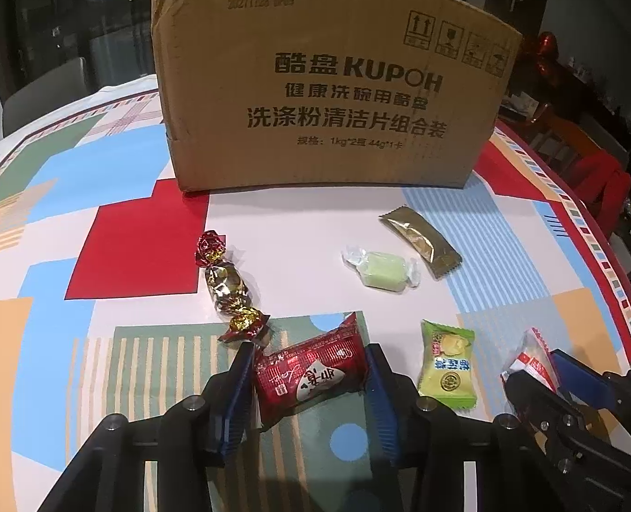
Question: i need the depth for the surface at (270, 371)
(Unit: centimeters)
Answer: 10.0 cm

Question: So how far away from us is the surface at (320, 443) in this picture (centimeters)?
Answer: 10.0 cm

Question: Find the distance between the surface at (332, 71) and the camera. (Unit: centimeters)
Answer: 13.5 cm

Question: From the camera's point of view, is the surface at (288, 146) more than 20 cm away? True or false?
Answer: false

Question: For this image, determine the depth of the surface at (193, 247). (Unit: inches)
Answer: 6.3 in

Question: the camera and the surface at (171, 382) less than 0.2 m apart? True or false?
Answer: true

